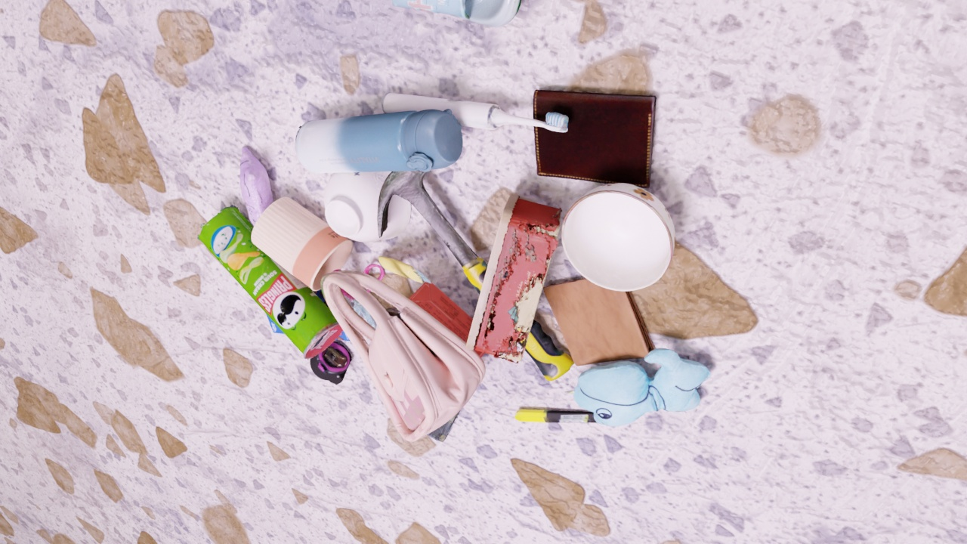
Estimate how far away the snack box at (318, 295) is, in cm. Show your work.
Edges: (266, 315), (348, 340)
True span ≈ 12.6 cm
Span in the image = √((348 − 266)² + (340 − 315)²) = 86 px
Focal length ≈ 690 px
Depth = focal length × true span ÷ span in the image = 690 × 12.6 ÷ 86 = 101.1 cm
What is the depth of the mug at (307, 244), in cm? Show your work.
Edges: (264, 209), (342, 267)
True span ≈ 13.0 cm
Span in the image = √((342 − 264)² + (267 − 209)²) = 97 px
Depth = focal length × true span ÷ span in the image = 690 × 13.0 ÷ 97 = 92.5 cm
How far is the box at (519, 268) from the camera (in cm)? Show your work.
Edges: (538, 203), (491, 355)
True span ≈ 17.4 cm
Span in the image = √((538 − 491)² + (355 − 203)²) = 159 px
Depth = focal length × true span ÷ span in the image = 690 × 17.4 ÷ 159 = 75.5 cm
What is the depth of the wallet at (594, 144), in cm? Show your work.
Edges: (534, 137), (653, 137)
True span ≈ 11.9 cm
Span in the image = 653 − 534 = 119 px
Depth = focal length × true span ÷ span in the image = 690 × 11.9 ÷ 119 = 69.0 cm
